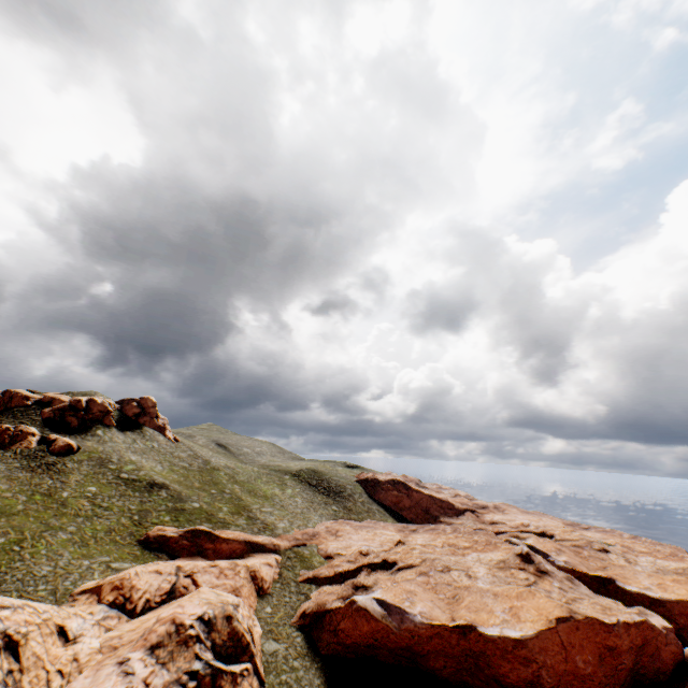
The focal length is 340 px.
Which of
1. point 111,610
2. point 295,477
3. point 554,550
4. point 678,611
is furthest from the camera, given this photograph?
point 295,477

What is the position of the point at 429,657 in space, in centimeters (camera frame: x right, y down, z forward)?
(831, 3049, 3347)

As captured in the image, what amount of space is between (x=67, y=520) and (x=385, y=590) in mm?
38963

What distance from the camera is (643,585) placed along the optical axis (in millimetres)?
50688

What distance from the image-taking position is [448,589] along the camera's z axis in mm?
40500

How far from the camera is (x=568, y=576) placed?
48.7 meters

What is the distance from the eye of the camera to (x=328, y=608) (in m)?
36.1

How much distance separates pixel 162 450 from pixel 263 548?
34.9 metres

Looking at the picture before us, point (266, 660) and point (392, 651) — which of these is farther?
point (392, 651)

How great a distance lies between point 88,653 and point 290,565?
2447 centimetres

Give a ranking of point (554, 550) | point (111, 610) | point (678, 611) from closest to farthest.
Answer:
point (111, 610), point (678, 611), point (554, 550)

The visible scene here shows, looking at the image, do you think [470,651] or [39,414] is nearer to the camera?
[470,651]

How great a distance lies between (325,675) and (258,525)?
25905mm

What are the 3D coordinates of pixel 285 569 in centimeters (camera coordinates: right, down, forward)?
(-770, 2958, 4519)

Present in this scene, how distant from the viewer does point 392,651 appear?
34.0m

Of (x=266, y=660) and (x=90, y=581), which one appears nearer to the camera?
(x=266, y=660)

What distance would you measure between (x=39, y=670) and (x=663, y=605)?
6877 cm

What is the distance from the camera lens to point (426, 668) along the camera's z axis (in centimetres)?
3369

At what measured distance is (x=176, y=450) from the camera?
7256cm

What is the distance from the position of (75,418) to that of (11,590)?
3863cm

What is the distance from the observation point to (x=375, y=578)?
128 ft

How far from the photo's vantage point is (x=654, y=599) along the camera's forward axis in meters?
47.0

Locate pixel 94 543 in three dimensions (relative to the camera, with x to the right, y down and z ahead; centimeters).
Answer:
(-2904, 2317, 3997)
